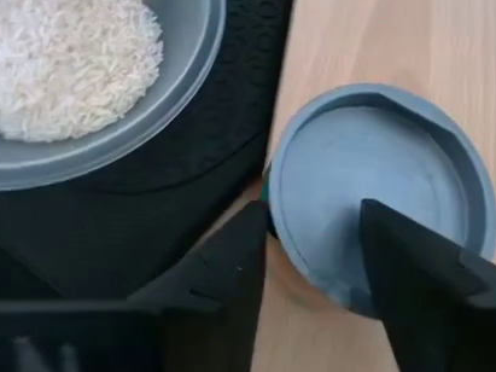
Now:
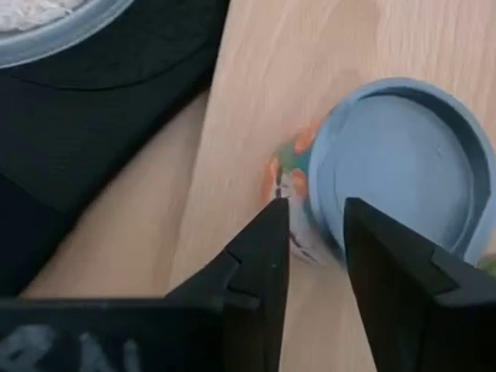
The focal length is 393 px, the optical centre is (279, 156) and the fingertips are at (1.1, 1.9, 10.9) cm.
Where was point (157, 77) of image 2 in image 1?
[204, 176]
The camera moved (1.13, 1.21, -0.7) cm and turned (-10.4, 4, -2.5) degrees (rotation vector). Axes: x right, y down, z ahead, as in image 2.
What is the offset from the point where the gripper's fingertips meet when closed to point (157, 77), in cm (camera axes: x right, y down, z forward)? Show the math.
Same point in image 1: (204, 176)
Lens distortion: small
Corrected for the turn = (204, 176) rotated by (10.4, -4, 2.5) degrees = (175, 100)
Shift in y = 100 - 77 = 23 px
Pixels from centre = 100 - 156 = -56 px
Depth = (focal length · move down - pixels from centre · move ahead) / shift = (393 · 1.21 - (-56) · (-0.7)) / 23 = (475.53 - 39.2) / 23 = 436.33 / 23 = 19.0 cm
Right of the camera = (x - centre x) · depth / focal length = (157 - 279) · 19.0 / 393 = -5.9 cm
Down from the camera = (y - centre y) · depth / focal length = (77 - 156) · 19.0 / 393 = -3.8 cm
Offset = (right, down, depth) - fingertips = (-5.9, -3.8, 19.0) - (1.1, 1.9, 10.9) = (-7.0, -5.7, 8.1) cm
Is that point where the fingertips would close? no
